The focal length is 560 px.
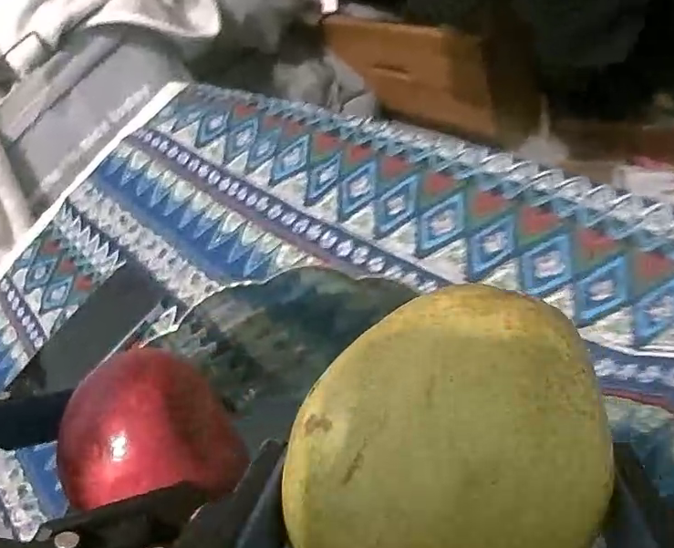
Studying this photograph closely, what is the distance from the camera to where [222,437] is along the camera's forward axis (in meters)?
0.173

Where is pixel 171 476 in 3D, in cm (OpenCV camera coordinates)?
(-5.0, 5.7, 15.2)

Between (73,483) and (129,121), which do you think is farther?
(129,121)

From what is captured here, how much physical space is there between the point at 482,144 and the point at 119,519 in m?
0.839

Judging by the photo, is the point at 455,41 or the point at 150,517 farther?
the point at 455,41

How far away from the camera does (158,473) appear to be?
0.151 metres

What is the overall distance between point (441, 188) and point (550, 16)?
9.24 inches

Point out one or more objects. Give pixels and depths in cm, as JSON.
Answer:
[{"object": "big green mango", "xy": [447, 468], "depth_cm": 8.3}]

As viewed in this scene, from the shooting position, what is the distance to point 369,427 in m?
0.090

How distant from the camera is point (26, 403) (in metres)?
0.186

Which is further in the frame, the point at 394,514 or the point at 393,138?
the point at 393,138

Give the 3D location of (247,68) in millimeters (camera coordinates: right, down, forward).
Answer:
(-147, -316, 829)

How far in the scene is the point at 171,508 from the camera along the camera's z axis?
142 mm

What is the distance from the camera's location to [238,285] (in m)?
0.382

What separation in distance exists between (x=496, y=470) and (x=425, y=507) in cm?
1.3

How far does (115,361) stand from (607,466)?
0.499ft

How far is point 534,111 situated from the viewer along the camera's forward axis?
2.709 feet

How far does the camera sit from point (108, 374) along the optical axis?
173 millimetres
